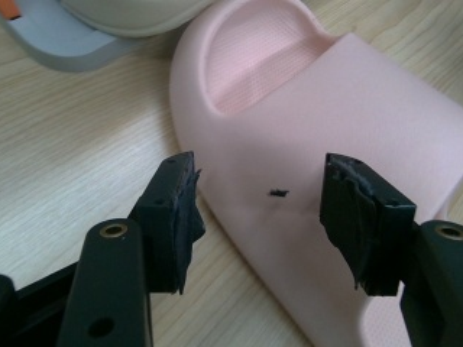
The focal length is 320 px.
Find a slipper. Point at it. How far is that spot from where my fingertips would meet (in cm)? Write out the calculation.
Where the fingertips would meet: pixel (255, 194), depth ≈ 11.4 cm
Slipper: pixel (288, 94), depth ≈ 12.8 cm
Forward = object depth - fingertip depth = 12.8 - 11.4 = 1.4 cm
Right of the fingertips ≈ 1.5 cm
Down from the fingertips ≈ -4.0 cm
Distance = √(forward² + right² + down²) = √(1.4² + 1.5² + (-4.0)²) = 4.5 cm
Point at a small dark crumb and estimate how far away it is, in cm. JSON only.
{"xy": [278, 193], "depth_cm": 12.3}
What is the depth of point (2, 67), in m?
0.144
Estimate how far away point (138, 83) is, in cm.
16.4
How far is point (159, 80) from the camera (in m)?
0.169
